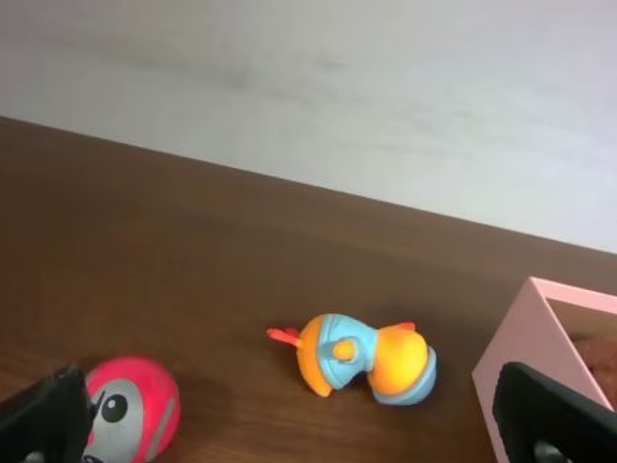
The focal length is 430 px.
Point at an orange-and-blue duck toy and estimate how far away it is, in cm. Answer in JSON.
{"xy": [343, 348], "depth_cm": 28.2}
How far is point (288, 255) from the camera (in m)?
0.457
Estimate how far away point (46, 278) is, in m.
0.358
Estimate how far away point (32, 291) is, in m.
0.341
